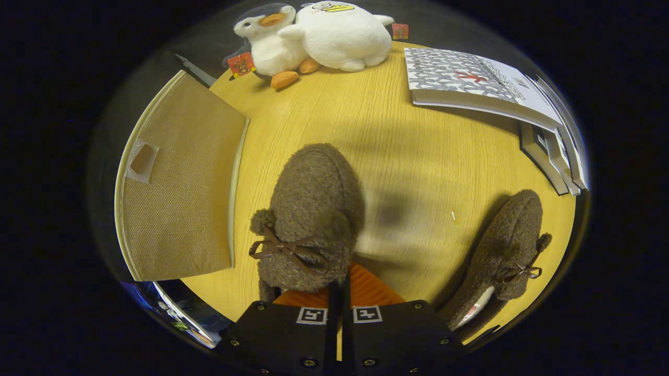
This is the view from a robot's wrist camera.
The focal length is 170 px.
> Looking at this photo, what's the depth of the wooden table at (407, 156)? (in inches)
7.3 in
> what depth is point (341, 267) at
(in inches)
4.3 in
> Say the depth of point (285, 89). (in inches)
9.3 in
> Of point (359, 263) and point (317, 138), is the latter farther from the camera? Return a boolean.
True
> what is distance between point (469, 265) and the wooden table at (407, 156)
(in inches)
6.8 in
